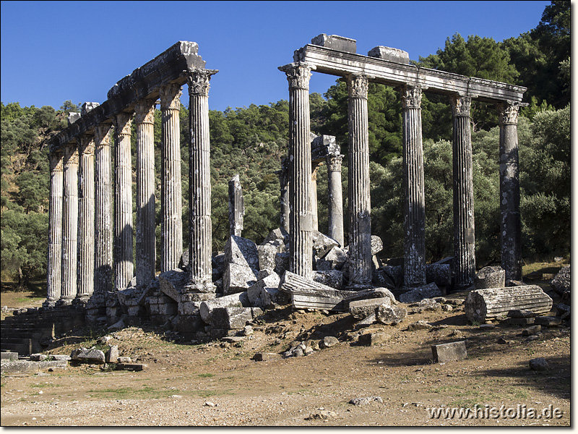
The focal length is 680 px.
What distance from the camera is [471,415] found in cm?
861

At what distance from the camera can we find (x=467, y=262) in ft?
79.1

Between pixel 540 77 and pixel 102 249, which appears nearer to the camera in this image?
pixel 102 249

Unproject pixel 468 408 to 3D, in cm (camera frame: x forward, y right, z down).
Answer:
(891, 236, 252)

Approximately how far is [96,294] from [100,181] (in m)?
4.42

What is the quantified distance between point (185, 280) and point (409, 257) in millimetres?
7650

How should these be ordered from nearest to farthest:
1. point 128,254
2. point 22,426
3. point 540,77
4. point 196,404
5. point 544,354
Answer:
point 22,426 → point 196,404 → point 544,354 → point 128,254 → point 540,77

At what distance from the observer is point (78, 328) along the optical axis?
81.3 feet

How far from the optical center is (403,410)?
9000 millimetres

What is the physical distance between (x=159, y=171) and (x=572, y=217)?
168 ft

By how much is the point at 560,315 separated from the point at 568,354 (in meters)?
3.33

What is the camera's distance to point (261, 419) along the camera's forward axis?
353 inches

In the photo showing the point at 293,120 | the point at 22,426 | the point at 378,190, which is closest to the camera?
the point at 22,426

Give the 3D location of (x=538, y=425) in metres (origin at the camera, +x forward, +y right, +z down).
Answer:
(8.02, 2.96, 2.47)

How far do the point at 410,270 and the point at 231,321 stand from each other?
743 centimetres

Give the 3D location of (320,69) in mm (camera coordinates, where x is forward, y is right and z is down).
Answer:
(21484, 997, -4689)

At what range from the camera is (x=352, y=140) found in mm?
22359

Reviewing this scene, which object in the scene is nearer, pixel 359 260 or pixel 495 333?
pixel 495 333

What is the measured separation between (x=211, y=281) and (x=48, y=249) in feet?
41.9

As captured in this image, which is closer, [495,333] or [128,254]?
[495,333]

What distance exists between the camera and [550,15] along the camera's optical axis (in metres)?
47.8

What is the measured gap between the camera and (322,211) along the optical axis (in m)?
41.9

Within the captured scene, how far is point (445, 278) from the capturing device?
2417 centimetres
